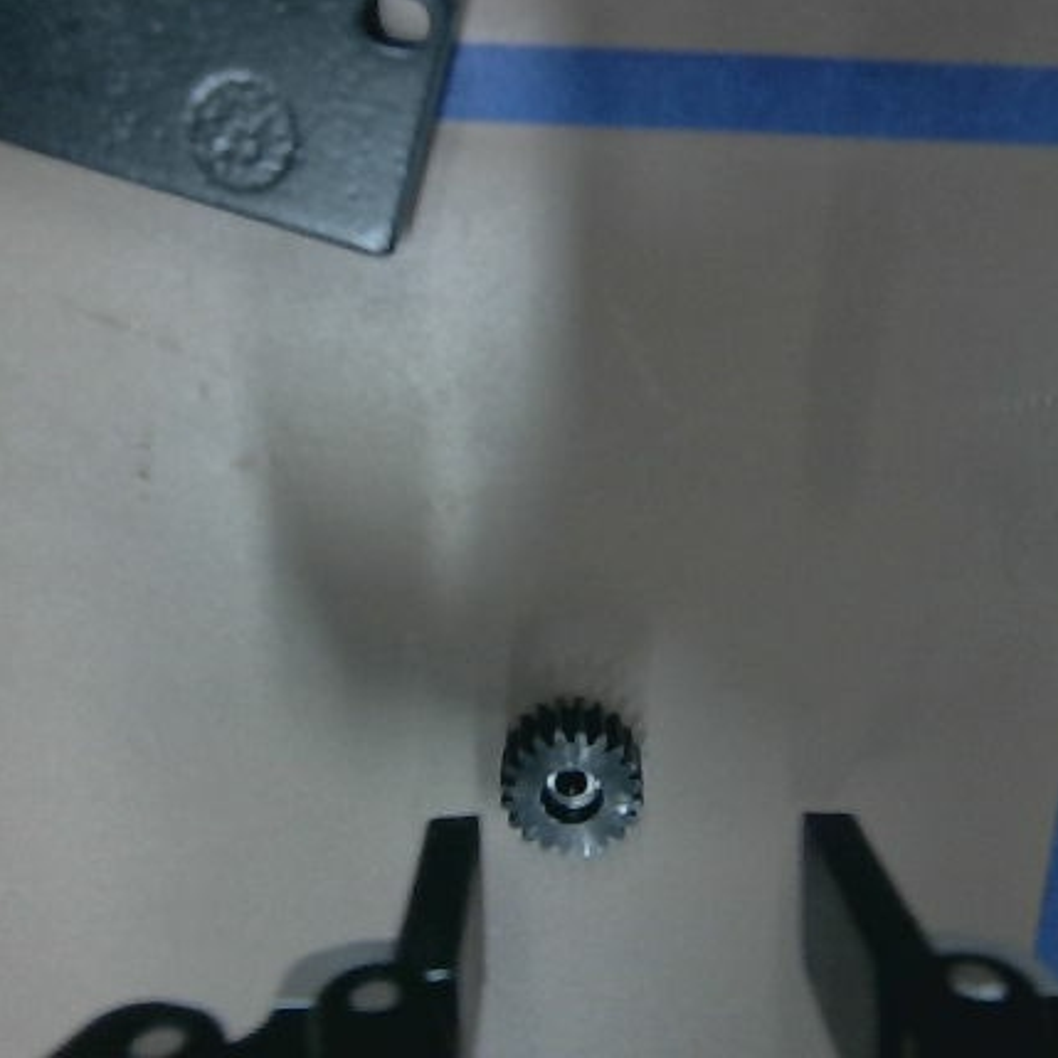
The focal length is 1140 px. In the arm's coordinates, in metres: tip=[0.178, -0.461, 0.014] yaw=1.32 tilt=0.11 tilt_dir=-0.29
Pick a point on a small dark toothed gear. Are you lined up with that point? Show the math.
Small dark toothed gear: pixel (570, 760)
Going straight down, the gripper lands at: (634, 832)
Error right in the picture ≈ -0.010 m
Error up in the picture ≈ 0.012 m
Picture right, in the arm's axes = (cos(yaw), sin(yaw)) = (cos(1.32), sin(1.32)) = (0.248, 0.969)
Picture up, in the arm's axes = (-sin(yaw), cos(yaw)) = (-0.969, 0.248)
Move = error right × picture right + error up × picture up = -0.010 × (0.248, 0.969) + 0.012 × (-0.969, 0.248) = (-0.014, -0.007) m
New position = tip + move = (0.178, -0.461) + (-0.014, -0.007) = (0.164, -0.468) m
Distance to move = √((-0.014)² + (-0.007)²) = 0.016 m
Lined up (within 0.02 m)? 0.016 < 0.02, so yes
